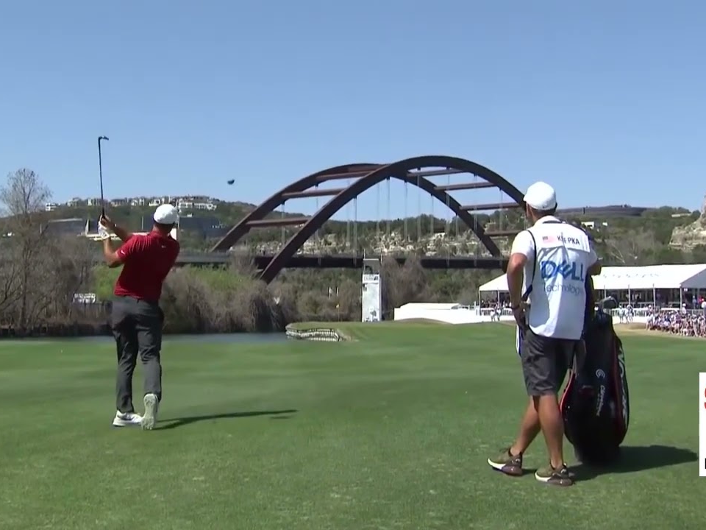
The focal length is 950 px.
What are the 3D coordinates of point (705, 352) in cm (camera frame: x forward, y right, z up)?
(2110, 768, -190)

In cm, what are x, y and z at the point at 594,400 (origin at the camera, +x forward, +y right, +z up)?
(644, 161, -90)

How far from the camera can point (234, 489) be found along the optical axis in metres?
5.74

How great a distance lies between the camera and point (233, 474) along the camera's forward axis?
20.2 feet

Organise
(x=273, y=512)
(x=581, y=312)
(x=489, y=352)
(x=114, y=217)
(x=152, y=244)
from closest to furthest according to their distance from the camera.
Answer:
(x=273, y=512) < (x=581, y=312) < (x=152, y=244) < (x=114, y=217) < (x=489, y=352)

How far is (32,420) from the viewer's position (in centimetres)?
861

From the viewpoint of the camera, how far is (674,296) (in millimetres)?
64548

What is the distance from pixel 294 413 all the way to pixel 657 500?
4194 millimetres

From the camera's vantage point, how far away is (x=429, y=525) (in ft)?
16.2

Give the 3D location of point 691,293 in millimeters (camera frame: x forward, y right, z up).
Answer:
(63795, 22323, -1868)

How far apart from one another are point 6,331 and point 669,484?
69.3 metres

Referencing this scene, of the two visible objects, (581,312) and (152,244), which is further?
(152,244)

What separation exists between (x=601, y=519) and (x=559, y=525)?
0.30 meters

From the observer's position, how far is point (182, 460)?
21.8 feet

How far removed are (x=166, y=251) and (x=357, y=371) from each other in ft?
22.7

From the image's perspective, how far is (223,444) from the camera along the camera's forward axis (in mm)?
7268

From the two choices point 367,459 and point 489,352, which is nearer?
point 367,459

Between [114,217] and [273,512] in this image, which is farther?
[114,217]

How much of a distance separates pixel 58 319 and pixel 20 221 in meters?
8.20

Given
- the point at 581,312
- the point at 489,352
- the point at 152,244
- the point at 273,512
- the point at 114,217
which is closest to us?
the point at 273,512

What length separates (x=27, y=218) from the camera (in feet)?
243

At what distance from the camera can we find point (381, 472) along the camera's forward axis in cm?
626

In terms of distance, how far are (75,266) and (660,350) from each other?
59.7 m
